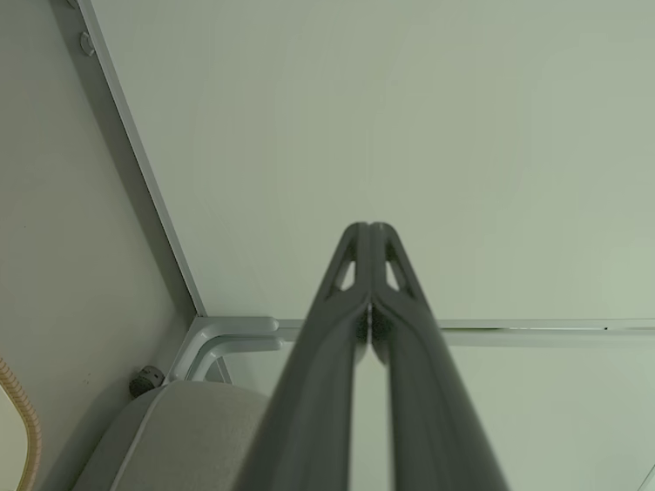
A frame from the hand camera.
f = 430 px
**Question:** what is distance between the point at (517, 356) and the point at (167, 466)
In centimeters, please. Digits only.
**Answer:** 72.3

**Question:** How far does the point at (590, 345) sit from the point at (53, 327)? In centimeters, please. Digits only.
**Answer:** 99.4

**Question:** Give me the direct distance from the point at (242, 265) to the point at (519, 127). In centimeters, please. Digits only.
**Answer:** 56.5

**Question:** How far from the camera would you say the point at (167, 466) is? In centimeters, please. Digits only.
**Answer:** 63.5

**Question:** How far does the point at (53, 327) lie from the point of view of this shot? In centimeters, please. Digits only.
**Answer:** 65.9

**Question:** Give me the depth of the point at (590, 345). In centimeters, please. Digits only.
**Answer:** 88.4

